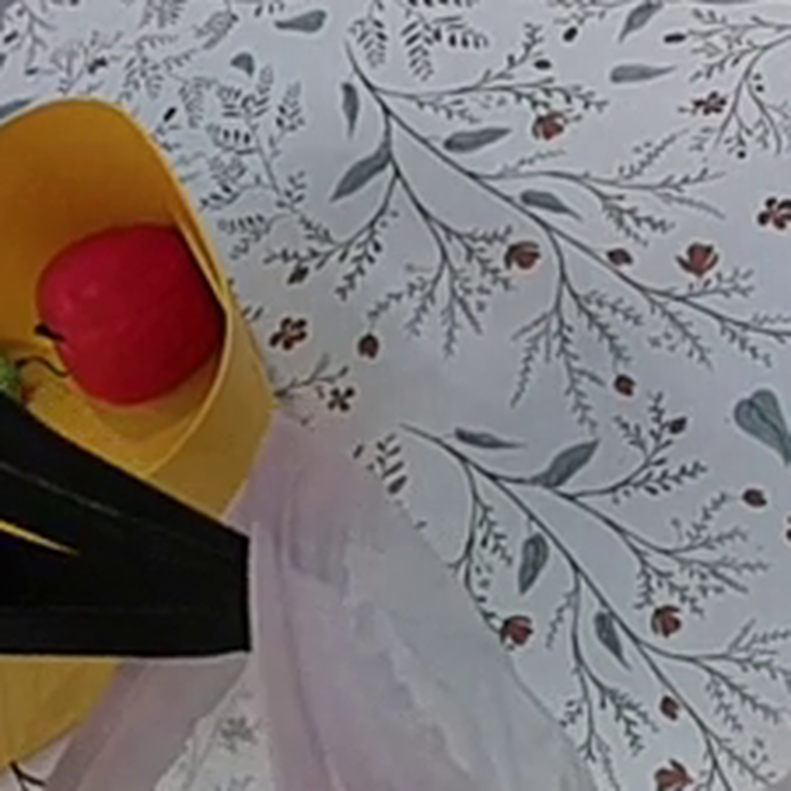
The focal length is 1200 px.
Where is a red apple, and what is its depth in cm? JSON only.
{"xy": [131, 316], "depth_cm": 45.5}
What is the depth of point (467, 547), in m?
0.44
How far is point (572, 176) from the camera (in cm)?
50.9
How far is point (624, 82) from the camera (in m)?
0.53
